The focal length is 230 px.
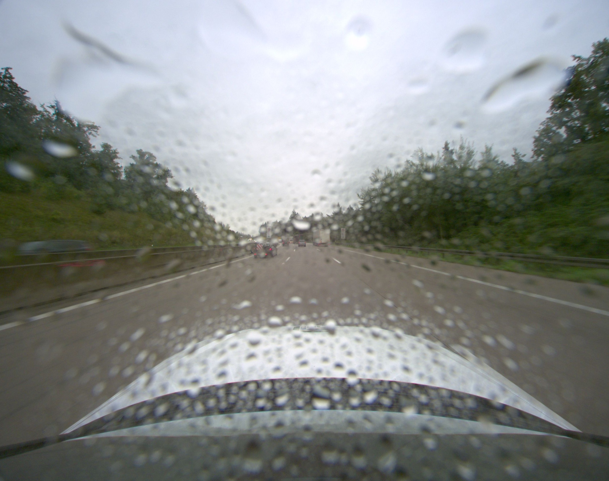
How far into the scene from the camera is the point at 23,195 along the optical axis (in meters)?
32.7

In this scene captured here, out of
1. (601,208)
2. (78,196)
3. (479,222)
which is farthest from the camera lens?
(78,196)

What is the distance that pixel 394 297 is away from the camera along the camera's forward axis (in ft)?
19.4

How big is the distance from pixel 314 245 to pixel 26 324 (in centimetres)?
4719

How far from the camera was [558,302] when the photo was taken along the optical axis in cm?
523

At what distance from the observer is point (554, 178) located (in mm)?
15045

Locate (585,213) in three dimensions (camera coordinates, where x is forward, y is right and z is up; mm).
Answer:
(11869, 14428, 1316)

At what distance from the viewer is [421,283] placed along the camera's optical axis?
765 centimetres

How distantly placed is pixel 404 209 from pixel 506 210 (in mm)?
15945

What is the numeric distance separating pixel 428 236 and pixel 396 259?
1177cm

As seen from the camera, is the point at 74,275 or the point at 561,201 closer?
the point at 74,275

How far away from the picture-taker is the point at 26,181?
31.8 meters

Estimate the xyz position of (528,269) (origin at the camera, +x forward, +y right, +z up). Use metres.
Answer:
(9.77, 9.44, -1.29)

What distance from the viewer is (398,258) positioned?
17649 millimetres

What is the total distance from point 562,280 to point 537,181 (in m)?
12.8

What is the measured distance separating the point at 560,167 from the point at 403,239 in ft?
59.9

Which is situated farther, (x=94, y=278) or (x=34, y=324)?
(x=94, y=278)

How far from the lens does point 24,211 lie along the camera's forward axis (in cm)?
2912

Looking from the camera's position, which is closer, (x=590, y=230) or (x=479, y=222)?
(x=590, y=230)

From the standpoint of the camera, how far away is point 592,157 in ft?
43.9

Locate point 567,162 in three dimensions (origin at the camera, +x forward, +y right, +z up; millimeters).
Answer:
(14325, 16278, 4737)

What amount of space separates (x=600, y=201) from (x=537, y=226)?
274cm

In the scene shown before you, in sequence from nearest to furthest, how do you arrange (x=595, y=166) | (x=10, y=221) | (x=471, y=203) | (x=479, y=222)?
(x=595, y=166) < (x=471, y=203) < (x=479, y=222) < (x=10, y=221)
